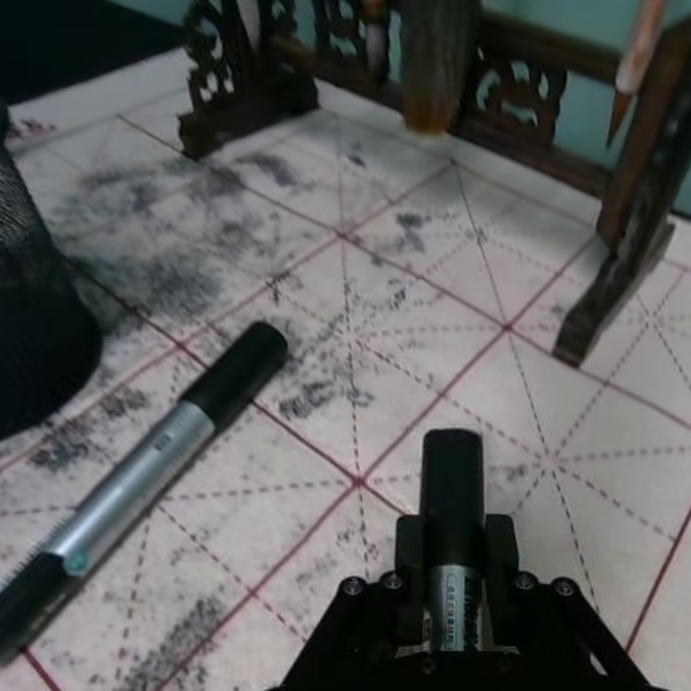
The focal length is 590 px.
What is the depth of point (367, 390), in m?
0.231
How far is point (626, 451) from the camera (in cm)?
21.8
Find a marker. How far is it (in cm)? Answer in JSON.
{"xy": [135, 491], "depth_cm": 18.4}
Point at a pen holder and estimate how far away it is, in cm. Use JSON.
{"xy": [0, 288], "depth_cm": 18.1}
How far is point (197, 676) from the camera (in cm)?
16.1
